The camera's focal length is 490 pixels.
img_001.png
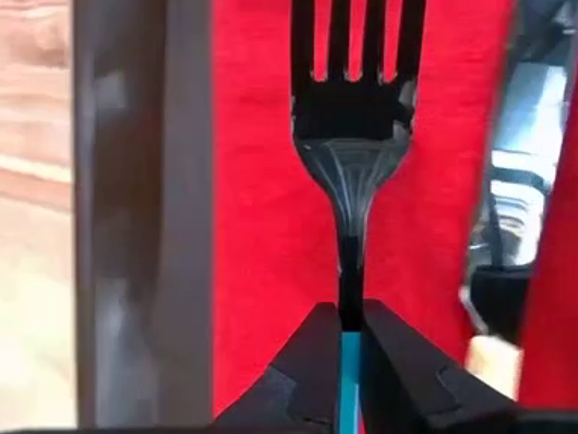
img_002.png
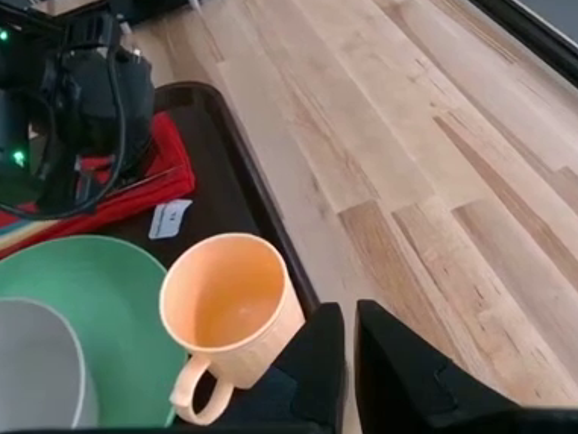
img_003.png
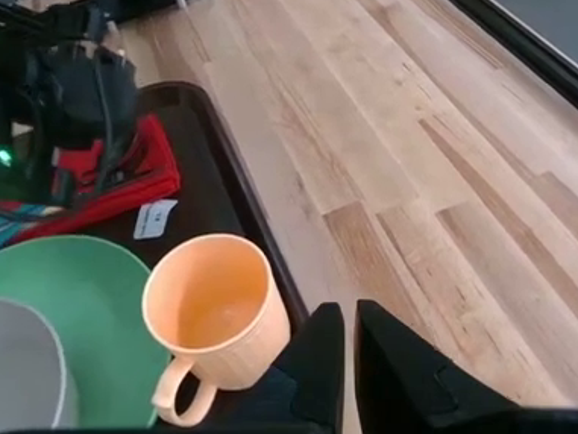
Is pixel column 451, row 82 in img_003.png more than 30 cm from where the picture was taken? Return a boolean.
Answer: true
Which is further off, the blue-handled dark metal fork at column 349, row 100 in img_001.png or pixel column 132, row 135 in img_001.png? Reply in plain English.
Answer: It would be pixel column 132, row 135 in img_001.png.
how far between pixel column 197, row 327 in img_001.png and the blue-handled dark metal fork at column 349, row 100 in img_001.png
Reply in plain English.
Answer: Best guess: 11.2 cm.
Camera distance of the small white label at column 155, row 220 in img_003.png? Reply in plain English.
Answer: 47.6 cm or so.
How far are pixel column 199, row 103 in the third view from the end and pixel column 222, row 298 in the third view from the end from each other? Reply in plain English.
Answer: Just about 6.2 cm.
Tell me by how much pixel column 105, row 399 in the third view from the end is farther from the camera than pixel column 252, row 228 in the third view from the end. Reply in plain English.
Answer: It's 3.9 cm farther away.
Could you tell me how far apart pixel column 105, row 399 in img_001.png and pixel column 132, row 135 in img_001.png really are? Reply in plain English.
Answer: Somewhere around 9.8 cm.
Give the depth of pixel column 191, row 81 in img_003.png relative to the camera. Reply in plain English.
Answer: Its depth is about 61.8 cm.
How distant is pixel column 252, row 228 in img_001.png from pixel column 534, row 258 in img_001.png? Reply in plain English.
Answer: Roughly 7.4 cm in a straight line.
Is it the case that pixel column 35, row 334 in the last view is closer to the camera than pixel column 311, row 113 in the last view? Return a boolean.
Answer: true
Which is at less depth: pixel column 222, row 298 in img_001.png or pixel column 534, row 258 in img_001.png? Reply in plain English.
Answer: Pretty sure it's pixel column 534, row 258 in img_001.png.
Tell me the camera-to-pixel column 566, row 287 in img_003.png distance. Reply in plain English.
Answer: Roughly 37.2 cm.
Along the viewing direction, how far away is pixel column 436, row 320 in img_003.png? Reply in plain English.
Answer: Approximately 37.4 cm.
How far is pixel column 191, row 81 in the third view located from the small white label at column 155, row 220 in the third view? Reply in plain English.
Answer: Somewhere around 22.2 cm.
